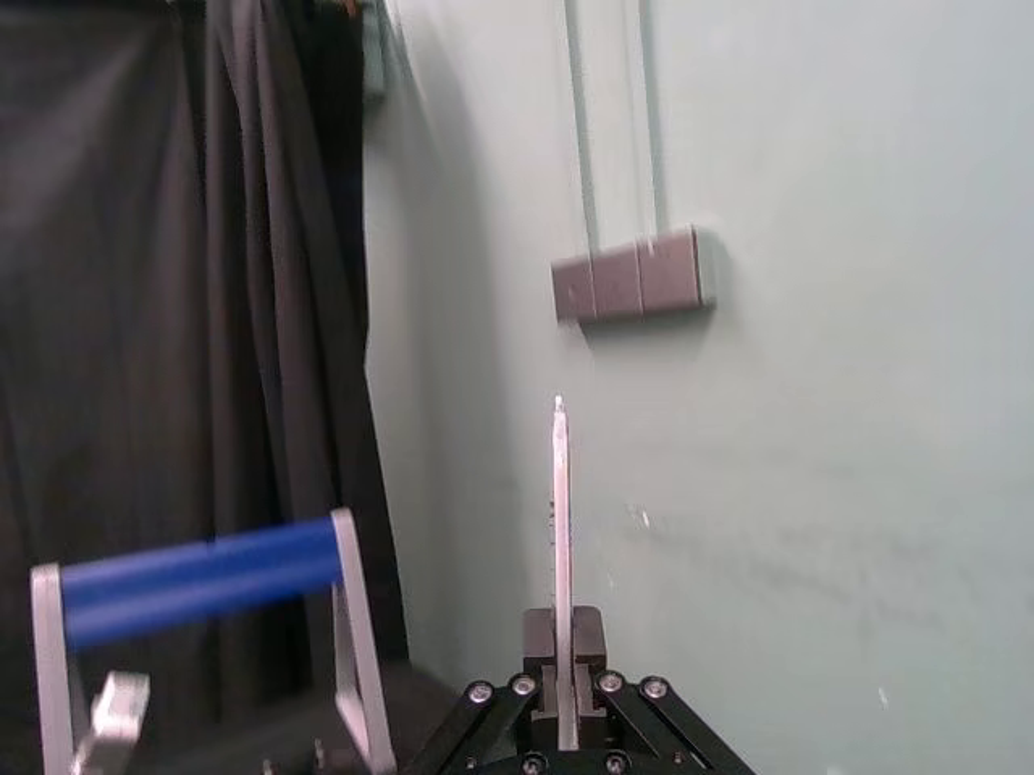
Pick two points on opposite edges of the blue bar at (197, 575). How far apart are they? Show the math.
True size: about 7.6 cm
Edges: (192, 545), (206, 618)
Size in the image = sqrt((206 - 192)^2 + (618 - 545)^2) = 74 px
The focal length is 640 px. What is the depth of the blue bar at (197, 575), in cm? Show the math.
Distance from the camera = focal length * true size / size in the image = 640 * 7.6 / 74 = 65.7 cm
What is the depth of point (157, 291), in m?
1.194
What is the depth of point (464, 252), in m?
1.220
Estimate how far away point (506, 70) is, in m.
1.046
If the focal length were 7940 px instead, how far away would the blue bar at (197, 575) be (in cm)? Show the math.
Distance from the camera = focal length * true size / size in the image = 7940 * 7.6 / 74 = 815.5 cm
